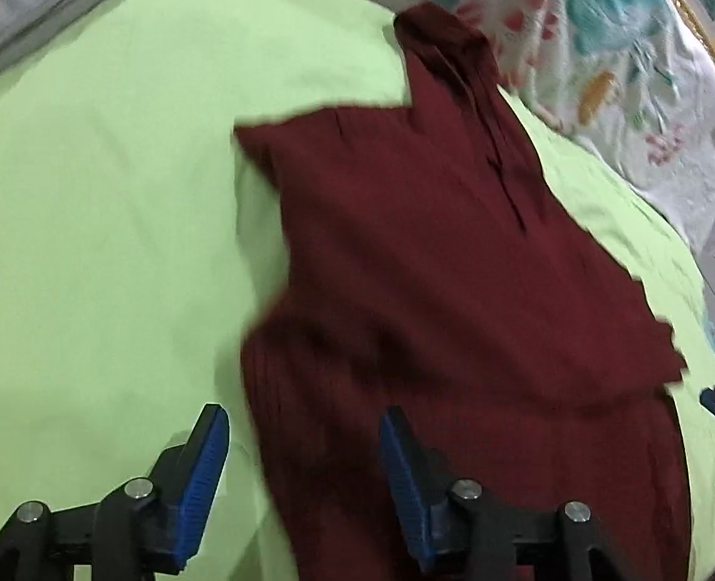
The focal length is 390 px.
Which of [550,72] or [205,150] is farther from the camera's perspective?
[550,72]

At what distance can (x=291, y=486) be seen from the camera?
0.15 meters

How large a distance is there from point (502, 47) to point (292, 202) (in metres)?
0.54

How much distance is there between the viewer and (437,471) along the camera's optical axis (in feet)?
0.28

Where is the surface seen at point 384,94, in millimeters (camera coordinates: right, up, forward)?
(30, 182, 329)

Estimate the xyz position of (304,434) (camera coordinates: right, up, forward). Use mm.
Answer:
(-22, -61, 156)

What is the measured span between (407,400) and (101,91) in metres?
0.28

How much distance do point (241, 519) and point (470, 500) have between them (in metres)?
0.11

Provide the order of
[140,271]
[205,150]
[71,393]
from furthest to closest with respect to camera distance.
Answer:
[205,150], [140,271], [71,393]

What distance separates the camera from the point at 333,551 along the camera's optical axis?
13.8 centimetres

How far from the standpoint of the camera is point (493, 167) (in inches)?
13.78

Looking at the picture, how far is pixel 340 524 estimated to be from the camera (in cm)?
14.4

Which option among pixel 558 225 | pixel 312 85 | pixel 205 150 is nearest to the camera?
pixel 205 150

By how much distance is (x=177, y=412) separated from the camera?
5.91 inches

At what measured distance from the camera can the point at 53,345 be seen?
5.26 inches

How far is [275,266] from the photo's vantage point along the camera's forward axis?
21.3 centimetres

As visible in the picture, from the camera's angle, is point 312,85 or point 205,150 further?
point 312,85

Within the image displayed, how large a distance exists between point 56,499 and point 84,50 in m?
0.31

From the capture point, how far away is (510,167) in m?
0.36

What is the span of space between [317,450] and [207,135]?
0.21m

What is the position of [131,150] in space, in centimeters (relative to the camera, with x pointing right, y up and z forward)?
(-13.8, 9.1, 20.2)

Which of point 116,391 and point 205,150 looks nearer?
point 116,391

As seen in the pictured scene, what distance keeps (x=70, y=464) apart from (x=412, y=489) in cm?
13.7
